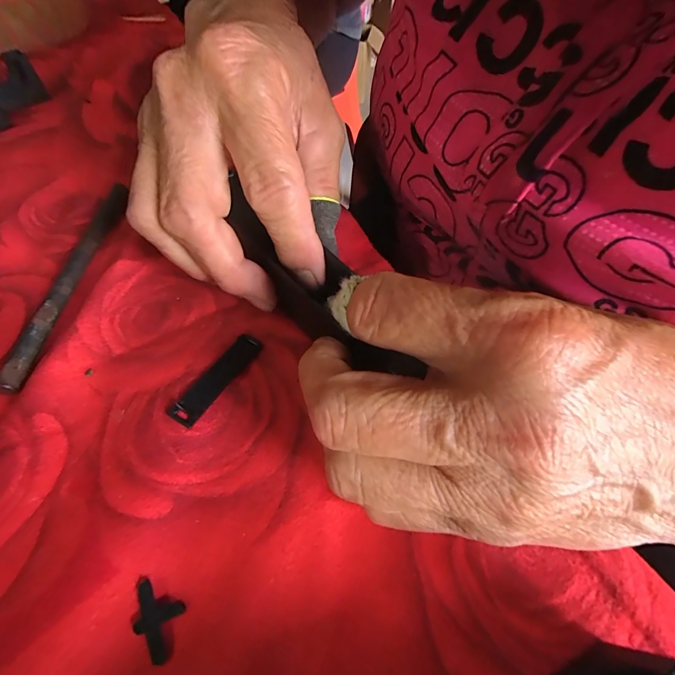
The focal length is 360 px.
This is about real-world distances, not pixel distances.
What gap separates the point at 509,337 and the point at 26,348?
189 millimetres

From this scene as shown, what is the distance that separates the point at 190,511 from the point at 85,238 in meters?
0.16

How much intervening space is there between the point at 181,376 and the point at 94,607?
0.255 ft

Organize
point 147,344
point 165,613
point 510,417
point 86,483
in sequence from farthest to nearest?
point 147,344 → point 86,483 → point 165,613 → point 510,417

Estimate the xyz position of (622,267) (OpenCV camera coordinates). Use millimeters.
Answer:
(86, -21, 108)

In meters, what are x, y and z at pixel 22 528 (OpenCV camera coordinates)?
(-0.107, 0.065, 0.118)

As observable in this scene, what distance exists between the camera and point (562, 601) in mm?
102

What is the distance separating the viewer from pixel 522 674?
0.307 ft

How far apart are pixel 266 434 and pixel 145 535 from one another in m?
0.05

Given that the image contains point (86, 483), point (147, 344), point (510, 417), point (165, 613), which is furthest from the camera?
point (147, 344)

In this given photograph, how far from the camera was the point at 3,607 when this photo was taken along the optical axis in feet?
0.34

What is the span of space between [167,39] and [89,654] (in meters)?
0.48

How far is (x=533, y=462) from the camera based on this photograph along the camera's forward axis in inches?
2.96

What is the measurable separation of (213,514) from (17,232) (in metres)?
0.21

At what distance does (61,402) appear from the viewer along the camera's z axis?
142 millimetres

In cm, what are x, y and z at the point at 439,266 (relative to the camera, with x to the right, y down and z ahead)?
(5.9, -4.0, 20.6)

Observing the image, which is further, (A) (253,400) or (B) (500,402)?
(A) (253,400)

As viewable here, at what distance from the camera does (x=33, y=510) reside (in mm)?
121

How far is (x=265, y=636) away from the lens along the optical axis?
9.9 cm

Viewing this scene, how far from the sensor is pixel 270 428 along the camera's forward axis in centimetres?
13.8

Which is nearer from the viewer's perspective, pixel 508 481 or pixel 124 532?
pixel 508 481

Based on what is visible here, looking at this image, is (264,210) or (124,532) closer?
(124,532)

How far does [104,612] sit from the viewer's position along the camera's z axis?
0.10 metres
